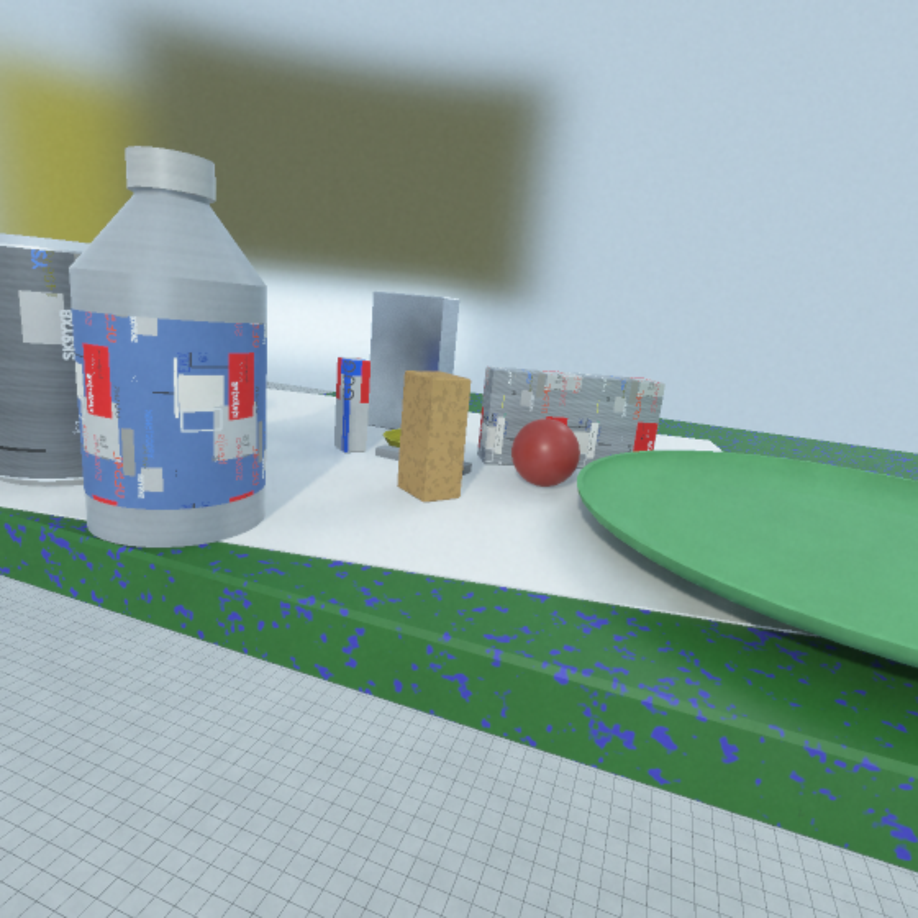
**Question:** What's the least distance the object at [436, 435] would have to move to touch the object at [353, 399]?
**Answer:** 0.075 m

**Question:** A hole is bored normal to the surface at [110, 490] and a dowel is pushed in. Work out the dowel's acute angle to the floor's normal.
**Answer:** 90 deg

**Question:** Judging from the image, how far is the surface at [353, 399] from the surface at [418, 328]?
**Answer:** 0.097 m

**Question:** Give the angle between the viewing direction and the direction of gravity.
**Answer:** 76 deg

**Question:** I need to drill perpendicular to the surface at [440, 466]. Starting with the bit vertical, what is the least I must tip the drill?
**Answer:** 90 deg

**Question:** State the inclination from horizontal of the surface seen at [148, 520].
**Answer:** 90 deg

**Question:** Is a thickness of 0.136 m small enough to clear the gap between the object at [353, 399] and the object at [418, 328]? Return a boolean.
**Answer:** False

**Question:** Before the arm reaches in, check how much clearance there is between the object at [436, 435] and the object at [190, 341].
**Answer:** 0.074 m

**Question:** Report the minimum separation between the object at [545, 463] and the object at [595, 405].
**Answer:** 0.022 m

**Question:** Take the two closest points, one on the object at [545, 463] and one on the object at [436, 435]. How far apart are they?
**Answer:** 0.042 m

